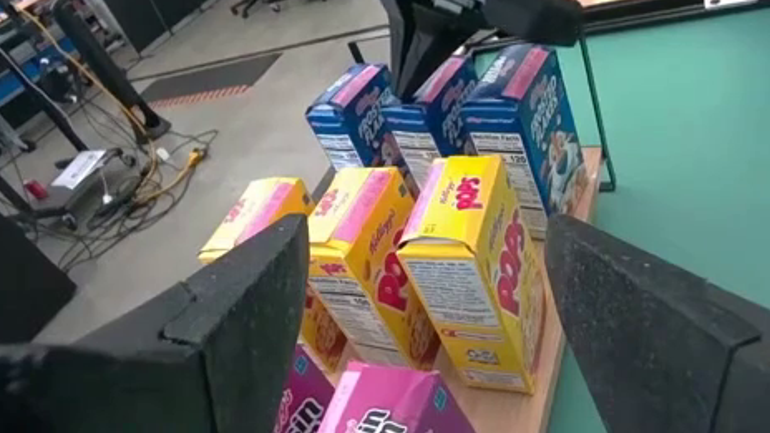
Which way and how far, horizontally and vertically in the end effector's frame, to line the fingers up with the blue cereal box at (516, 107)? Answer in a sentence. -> In the end effector's frame, pointing the fingers straight at the blue cereal box at (516, 107) calls for a shift of 7.2 centimeters to the right and 3.5 centimeters down.
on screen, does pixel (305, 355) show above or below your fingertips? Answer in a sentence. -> Pixel (305, 355) appears below the fingertips in the image.
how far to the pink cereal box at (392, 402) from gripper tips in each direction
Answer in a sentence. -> Along the gripper's own axes, the pink cereal box at (392, 402) is offset from the fingertips by 0.6 centimeters to the left, 10.0 centimeters down and 5.5 centimeters forward.
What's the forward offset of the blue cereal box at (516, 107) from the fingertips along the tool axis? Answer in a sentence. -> The approach-axis offset between the TCP and the blue cereal box at (516, 107) is 21.6 centimeters.
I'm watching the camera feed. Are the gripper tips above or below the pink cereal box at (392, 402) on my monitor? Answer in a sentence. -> In the frame, the gripper tips are above the pink cereal box at (392, 402).
